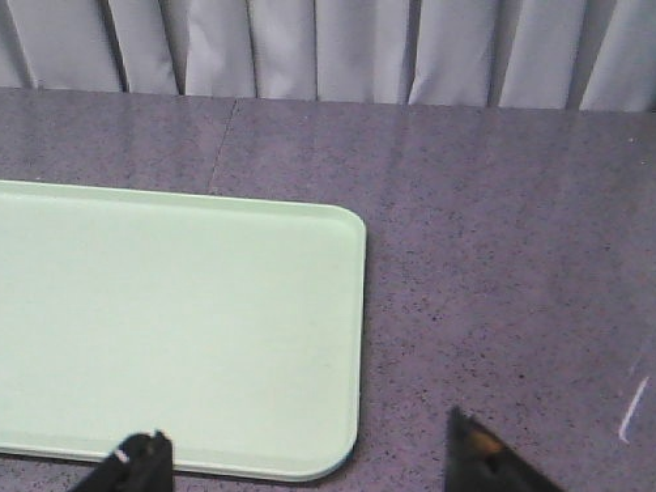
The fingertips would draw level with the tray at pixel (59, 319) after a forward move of 30.5 cm.
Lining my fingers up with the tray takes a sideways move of 16.3 cm left.
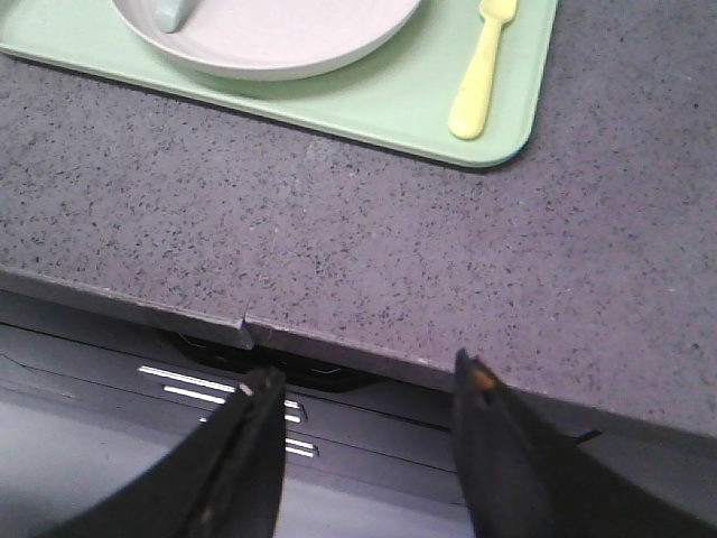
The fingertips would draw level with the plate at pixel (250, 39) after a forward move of 31.3 cm.
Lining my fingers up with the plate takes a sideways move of 7.8 cm left.
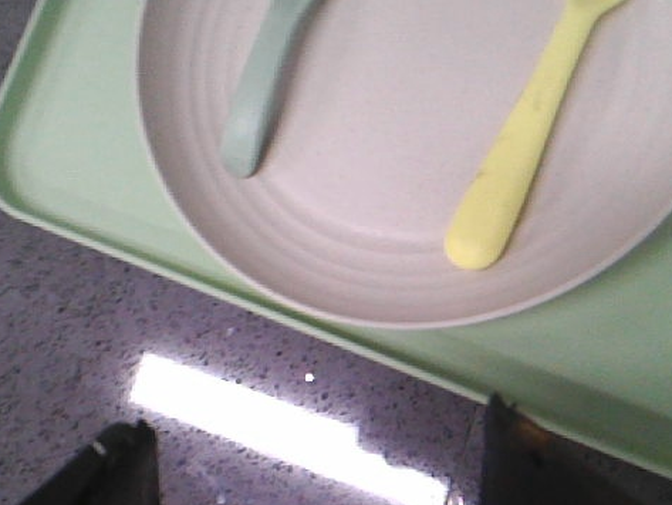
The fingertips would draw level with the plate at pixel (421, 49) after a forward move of 20.5 cm.
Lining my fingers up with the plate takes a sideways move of 4.5 cm right.
